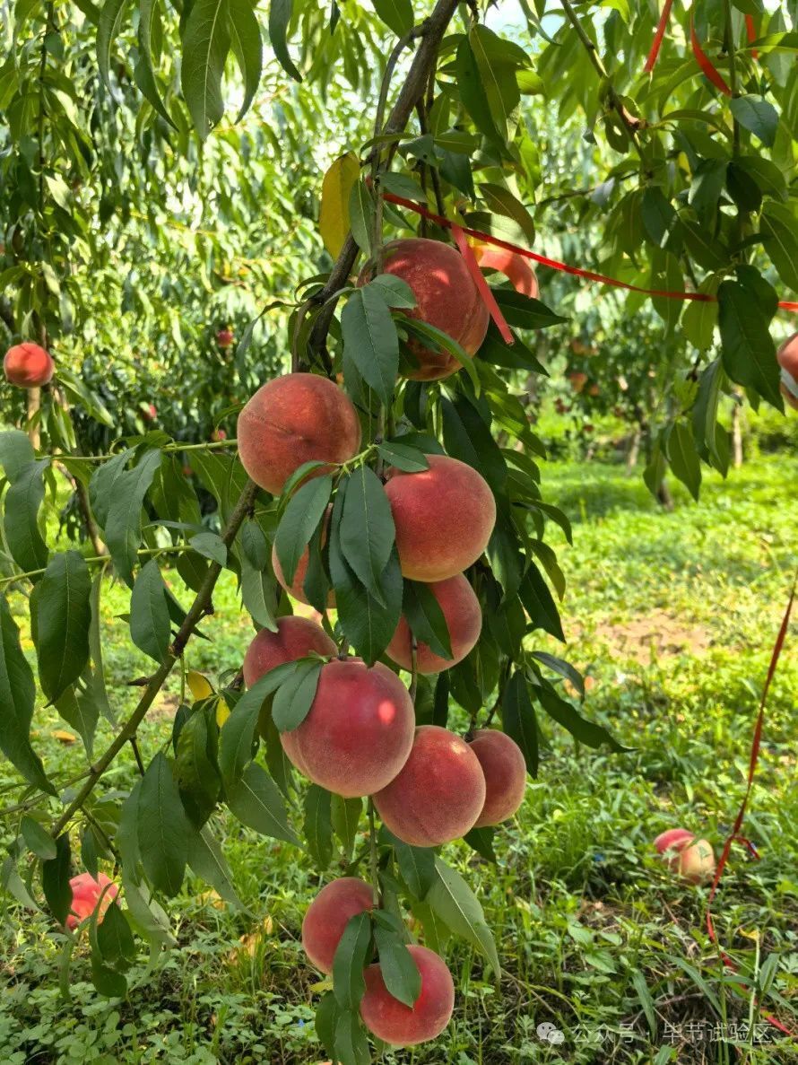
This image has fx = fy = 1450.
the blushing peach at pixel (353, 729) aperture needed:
79 mm
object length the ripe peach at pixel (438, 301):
86 mm
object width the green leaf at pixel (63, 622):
35 mm
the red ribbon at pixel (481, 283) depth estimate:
930 mm
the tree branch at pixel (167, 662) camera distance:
963 mm
